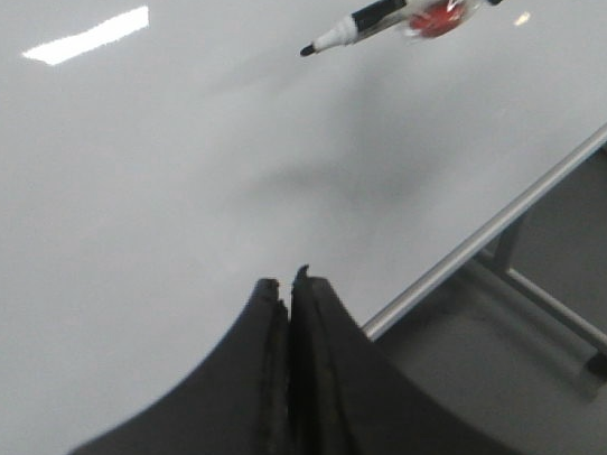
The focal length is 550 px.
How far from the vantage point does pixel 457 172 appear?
48.3 centimetres

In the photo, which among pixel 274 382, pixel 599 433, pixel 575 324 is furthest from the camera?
pixel 575 324

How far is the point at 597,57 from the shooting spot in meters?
0.56

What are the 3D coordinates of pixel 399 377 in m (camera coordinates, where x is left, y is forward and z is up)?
(-0.014, 0.083, -0.022)

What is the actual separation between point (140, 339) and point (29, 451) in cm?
8.6

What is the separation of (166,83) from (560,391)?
121.2 cm

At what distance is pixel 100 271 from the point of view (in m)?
0.34

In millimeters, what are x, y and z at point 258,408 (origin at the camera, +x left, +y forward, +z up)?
(6, 71, -23)

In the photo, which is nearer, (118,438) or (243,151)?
(118,438)

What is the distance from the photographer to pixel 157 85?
0.34 meters

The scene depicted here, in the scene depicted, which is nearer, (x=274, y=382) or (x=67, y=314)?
(x=274, y=382)

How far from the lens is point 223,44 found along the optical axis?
1.162ft

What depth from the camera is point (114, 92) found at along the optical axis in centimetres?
32.4

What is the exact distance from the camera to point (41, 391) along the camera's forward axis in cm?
33.0

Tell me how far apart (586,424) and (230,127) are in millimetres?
1161

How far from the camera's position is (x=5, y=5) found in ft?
0.94

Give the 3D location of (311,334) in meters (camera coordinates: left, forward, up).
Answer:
(-0.001, 0.098, -0.019)

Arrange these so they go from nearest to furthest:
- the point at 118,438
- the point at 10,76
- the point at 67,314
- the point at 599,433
the point at 118,438 → the point at 10,76 → the point at 67,314 → the point at 599,433

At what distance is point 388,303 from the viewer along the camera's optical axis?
46.3cm

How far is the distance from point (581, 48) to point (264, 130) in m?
0.36

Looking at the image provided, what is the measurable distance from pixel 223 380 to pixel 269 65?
323 mm

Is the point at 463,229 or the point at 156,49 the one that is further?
the point at 463,229

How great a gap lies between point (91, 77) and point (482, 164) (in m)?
0.34
